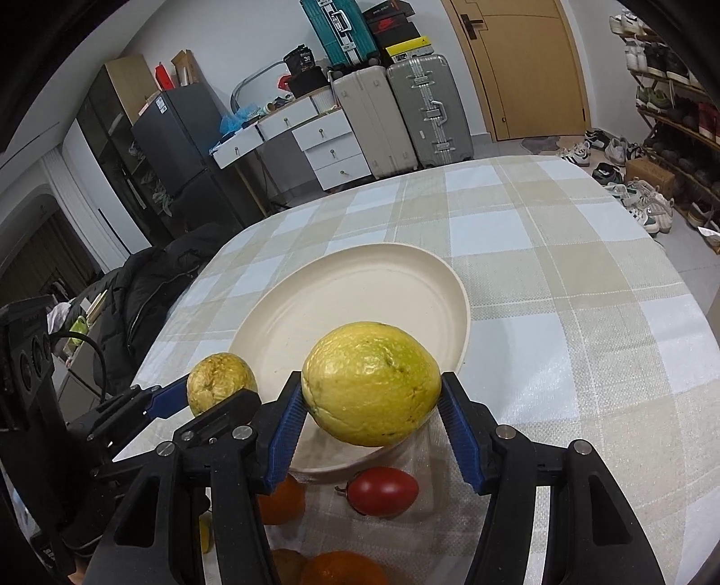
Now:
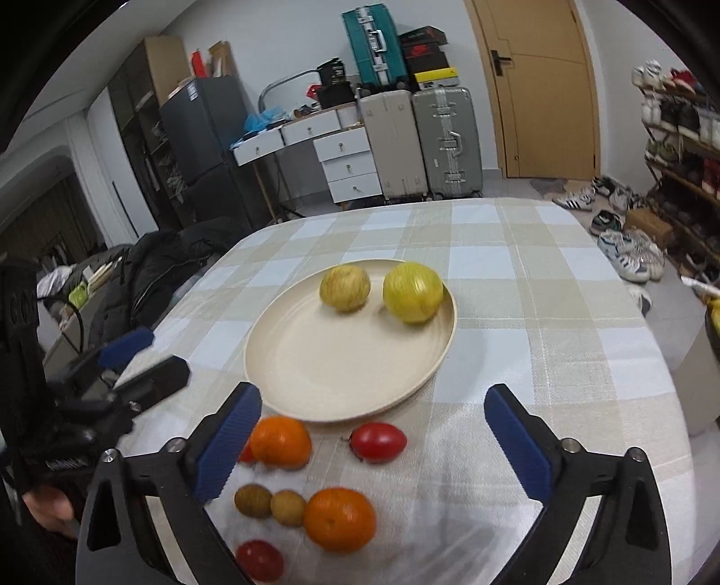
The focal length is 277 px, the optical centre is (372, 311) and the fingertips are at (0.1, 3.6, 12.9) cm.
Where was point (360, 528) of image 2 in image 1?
out of view
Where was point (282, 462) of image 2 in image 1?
[273, 519]
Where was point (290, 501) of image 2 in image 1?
[287, 562]
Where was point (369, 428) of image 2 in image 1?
[370, 476]
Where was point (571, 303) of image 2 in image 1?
[603, 271]
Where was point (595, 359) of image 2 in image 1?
[642, 343]
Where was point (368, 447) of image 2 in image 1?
[369, 501]
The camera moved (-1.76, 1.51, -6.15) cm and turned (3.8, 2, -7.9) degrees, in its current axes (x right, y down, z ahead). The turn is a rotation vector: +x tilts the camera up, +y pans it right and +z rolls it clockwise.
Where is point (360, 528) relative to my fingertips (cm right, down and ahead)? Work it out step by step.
Match in image 1: out of view, so can't triangulate
Depth by eye: about 12.8 cm
Right of the camera: about -0.7 cm
Down from the camera: about 12.9 cm
Offset = (right, down, depth) - fingertips = (-0.7, 12.9, 12.8) - (0.1, 3.6, 12.9) = (-0.8, 9.3, -0.1) cm
Is that point where the fingertips would close? no
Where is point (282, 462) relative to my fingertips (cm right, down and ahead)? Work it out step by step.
Match in image 1: (273, 519)
Lens distortion: too large to triangulate
Depth by eye: about 17.9 cm
Right of the camera: about -6.8 cm
Down from the camera: about 11.4 cm
Offset = (right, down, depth) - fingertips = (-6.8, 11.4, 17.9) - (0.1, 3.6, 12.9) = (-6.9, 7.8, 5.0) cm
Is that point where the fingertips would close? no
